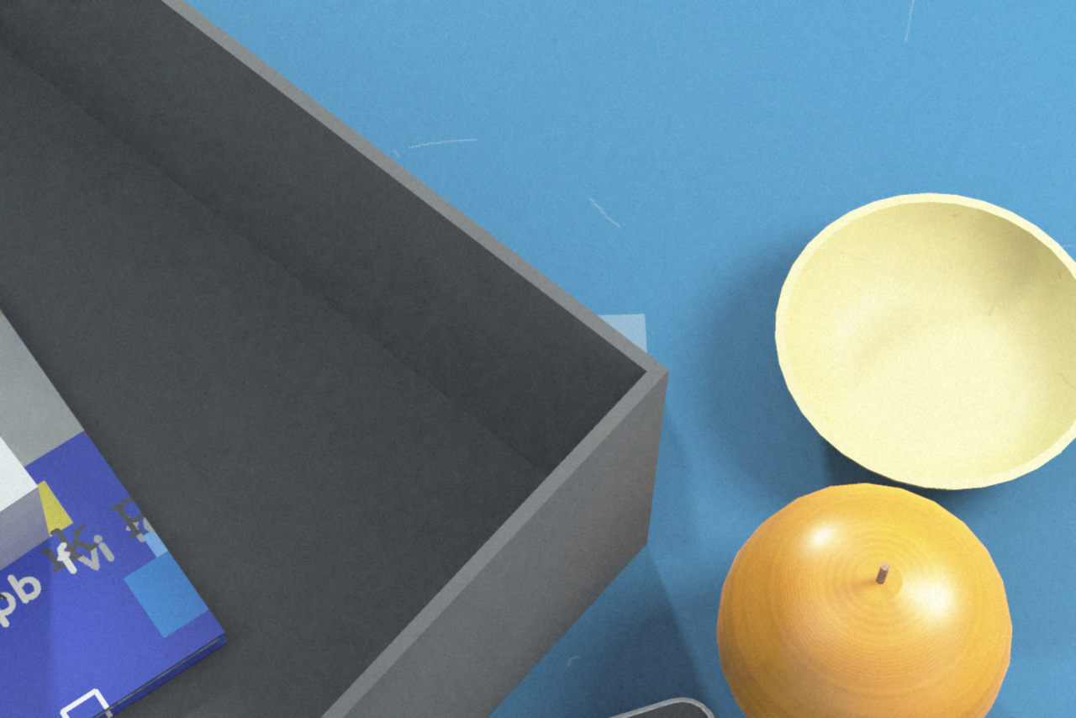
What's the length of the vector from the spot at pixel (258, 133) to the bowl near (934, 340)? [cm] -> 22.6
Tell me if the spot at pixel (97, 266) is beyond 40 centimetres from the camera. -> Yes.
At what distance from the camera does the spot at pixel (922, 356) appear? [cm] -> 82.3
